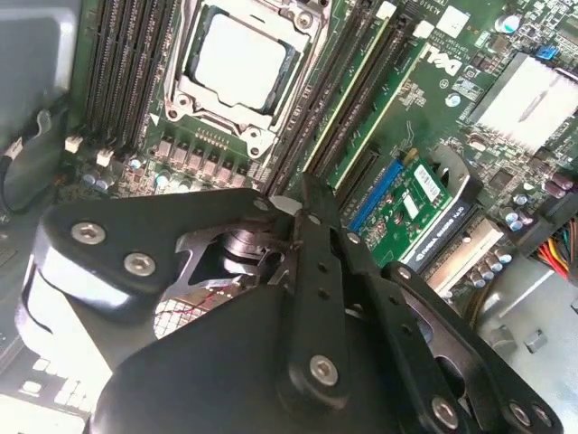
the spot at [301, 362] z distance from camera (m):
0.064
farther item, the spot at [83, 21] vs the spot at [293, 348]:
spot at [83, 21]
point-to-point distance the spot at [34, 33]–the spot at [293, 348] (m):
0.205
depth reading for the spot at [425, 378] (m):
0.074
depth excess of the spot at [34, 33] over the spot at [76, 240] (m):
0.106
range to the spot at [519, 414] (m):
0.080
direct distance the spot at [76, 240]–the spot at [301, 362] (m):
0.050
